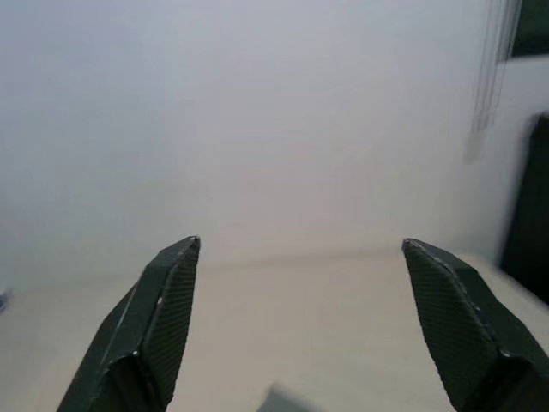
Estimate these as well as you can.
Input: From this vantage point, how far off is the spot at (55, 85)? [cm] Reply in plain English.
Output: The spot at (55, 85) sits about 84.1 centimeters away.
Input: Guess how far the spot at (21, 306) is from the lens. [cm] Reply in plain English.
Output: I'd say 95.4 centimeters.
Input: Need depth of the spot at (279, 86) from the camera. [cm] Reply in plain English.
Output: Estimated at 88.0 centimeters.
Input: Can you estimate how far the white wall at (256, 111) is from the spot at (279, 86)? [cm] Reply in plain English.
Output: Straight line: 8.4 centimeters.
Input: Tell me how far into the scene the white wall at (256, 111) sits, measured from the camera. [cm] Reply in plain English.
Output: Approximately 89.5 centimeters.
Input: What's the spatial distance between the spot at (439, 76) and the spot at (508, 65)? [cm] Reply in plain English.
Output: It comes to 18.4 centimeters.
